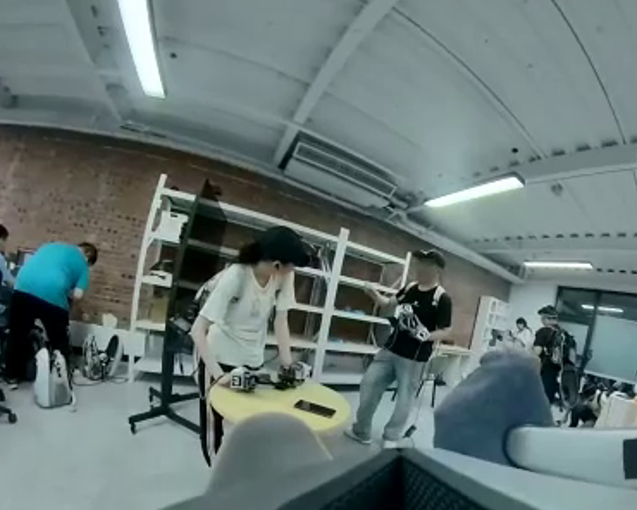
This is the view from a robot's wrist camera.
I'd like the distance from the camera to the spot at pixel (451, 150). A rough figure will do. 7 ft
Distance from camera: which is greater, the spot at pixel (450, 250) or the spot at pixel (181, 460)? the spot at pixel (450, 250)
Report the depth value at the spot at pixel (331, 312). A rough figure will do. 9 ft
